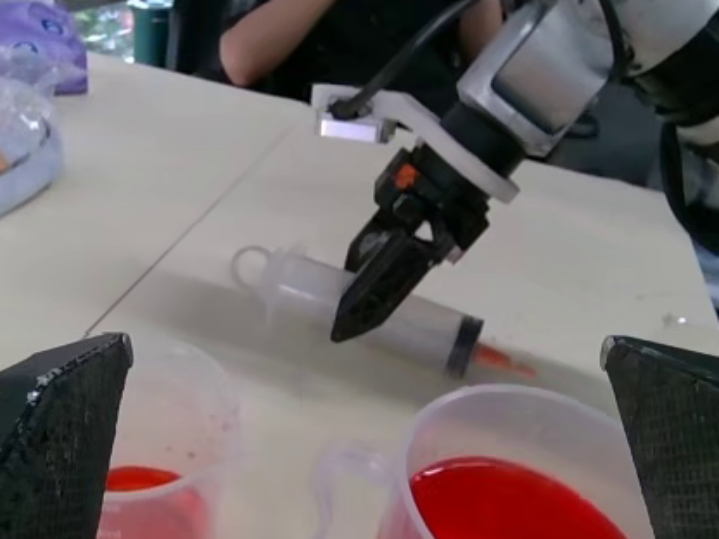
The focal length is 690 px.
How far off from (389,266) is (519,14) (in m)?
0.134

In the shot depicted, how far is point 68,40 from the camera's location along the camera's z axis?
618 millimetres

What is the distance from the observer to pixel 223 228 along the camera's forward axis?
48.6 centimetres

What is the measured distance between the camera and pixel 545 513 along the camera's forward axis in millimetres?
235

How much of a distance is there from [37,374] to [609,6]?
0.294 m

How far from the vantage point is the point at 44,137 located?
18.46 inches

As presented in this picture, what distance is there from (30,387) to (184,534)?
17.7 cm

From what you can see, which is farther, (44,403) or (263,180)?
(263,180)

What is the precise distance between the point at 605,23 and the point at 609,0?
1.0 centimetres

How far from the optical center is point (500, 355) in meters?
0.414

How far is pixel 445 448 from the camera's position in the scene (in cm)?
23.6

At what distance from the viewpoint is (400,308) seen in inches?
15.41

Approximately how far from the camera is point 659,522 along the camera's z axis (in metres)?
0.093

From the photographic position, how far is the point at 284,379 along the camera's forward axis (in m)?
0.355

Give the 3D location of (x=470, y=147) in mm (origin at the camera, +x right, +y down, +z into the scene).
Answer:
(52, -57, 333)

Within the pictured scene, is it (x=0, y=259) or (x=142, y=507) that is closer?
(x=142, y=507)

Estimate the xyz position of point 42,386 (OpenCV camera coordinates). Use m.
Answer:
(-0.034, 0.013, 0.071)

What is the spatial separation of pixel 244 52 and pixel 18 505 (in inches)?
40.64

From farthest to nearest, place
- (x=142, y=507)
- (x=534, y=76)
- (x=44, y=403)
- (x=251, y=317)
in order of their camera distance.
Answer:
(x=251, y=317)
(x=534, y=76)
(x=142, y=507)
(x=44, y=403)

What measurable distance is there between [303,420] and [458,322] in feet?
0.356

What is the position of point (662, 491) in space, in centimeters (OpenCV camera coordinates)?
(3.9, 2.9, 9.0)

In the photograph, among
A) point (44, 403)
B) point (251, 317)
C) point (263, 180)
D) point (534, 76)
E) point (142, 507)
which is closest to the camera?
point (44, 403)
